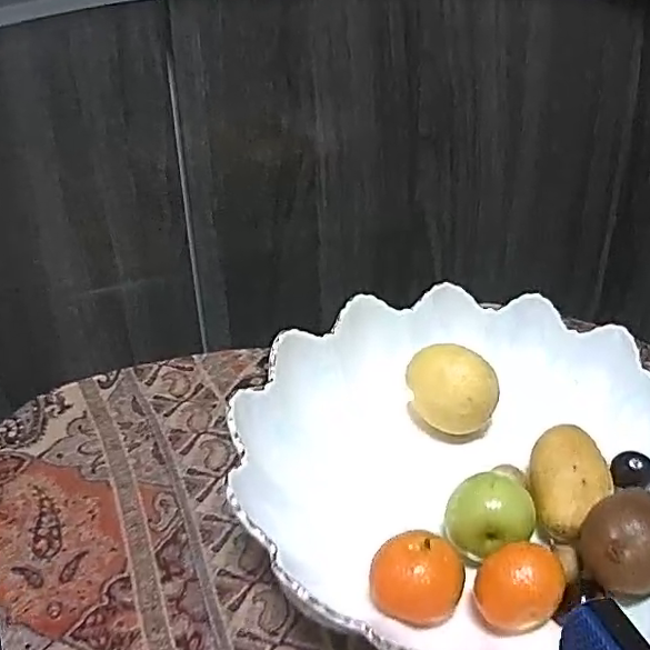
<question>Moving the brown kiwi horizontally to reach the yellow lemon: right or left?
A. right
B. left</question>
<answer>B. left</answer>
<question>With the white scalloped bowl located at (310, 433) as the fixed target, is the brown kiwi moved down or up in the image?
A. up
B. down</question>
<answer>A. up</answer>
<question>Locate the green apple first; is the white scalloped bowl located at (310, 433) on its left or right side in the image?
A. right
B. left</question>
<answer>B. left</answer>
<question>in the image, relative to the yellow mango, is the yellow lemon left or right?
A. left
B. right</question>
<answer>A. left</answer>
